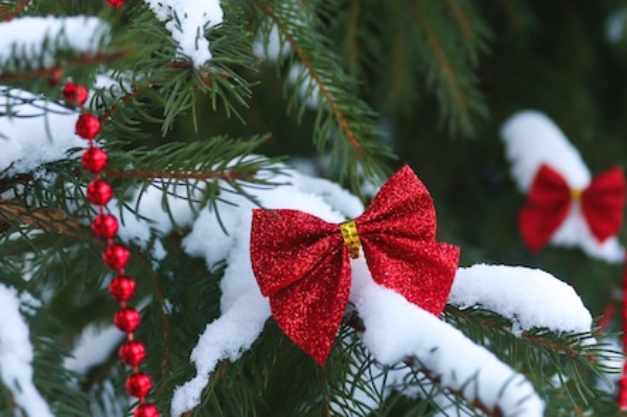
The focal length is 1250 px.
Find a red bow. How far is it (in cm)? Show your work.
Pixel: (329, 250)
Edges: (261, 287), (435, 233)
Size in pixels = sqrt((435 - 261)^2 + (287 - 233)^2) = 182 px
Actual size ≈ 6.3 cm
Distance = focal length * actual size / size in pixels = 1250 * 6.3 / 182 = 43.3 cm
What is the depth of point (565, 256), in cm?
68.9
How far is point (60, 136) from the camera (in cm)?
42.5
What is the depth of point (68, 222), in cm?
44.5
